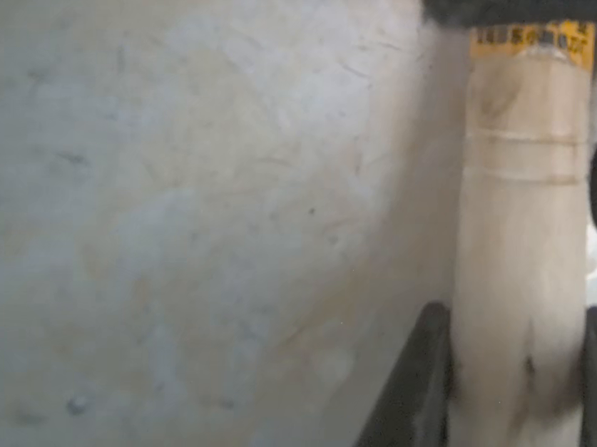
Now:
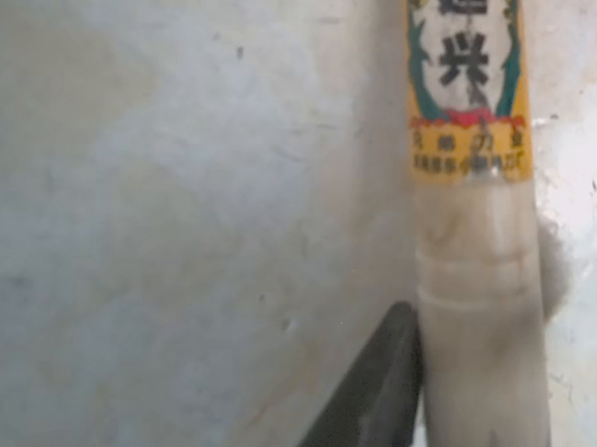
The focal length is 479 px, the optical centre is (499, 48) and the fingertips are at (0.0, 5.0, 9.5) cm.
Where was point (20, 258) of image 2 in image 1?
[81, 135]
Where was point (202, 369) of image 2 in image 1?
[244, 278]
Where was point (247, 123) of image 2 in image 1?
[316, 31]
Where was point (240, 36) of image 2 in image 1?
out of view
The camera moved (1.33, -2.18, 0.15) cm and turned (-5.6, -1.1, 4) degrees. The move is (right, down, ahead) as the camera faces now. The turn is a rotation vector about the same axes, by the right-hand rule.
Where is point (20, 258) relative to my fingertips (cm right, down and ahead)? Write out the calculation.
Same point in image 1: (81, 135)
Lens distortion: small
Without the rotation = (81, 135) rotated by (5.6, 1.1, -4) degrees = (108, 114)
Parallax in y = 114 - 258 = -144 px
Pixels from centre = 114 - 48 = 66 px
Depth = (focal length * move down - pixels from centre * move ahead) / parallax = (479 * (-2.18) - 66 * 0.15) / (-144) = (-1044.22 - 9.9) / (-144) = -1054.12 / (-144) = 7.3 cm
Right of the camera: about -7.3 cm
Down from the camera: about 3.0 cm
Offset = (right, down, depth) - fingertips = (-7.3, 3.0, 7.3) - (0.0, 5.0, 9.5) = (-7.3, -2.0, -2.2) cm
Between the fingers? no
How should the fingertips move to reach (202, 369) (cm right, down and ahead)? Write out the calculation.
Same point in image 1: (244, 278)
Lens distortion: small
Without the rotation = (244, 278) rotated by (5.6, 1.1, -4) degrees = (280, 237)
Parallax in y = 237 - 369 = -132 px
Pixels from centre = 237 - 48 = 189 px
Depth = (focal length * move down - pixels from centre * move ahead) / parallax = (479 * (-2.18) - 189 * 0.15) / (-132) = (-1044.22 - 28.35) / (-132) = -1072.57 / (-132) = 8.1 cm
Right of the camera: about -5.1 cm
Down from the camera: about 5.1 cm
Offset = (right, down, depth) - fingertips = (-5.1, 5.1, 8.1) - (0.0, 5.0, 9.5) = (-5.1, 0.1, -1.4) cm
Between the fingers? no
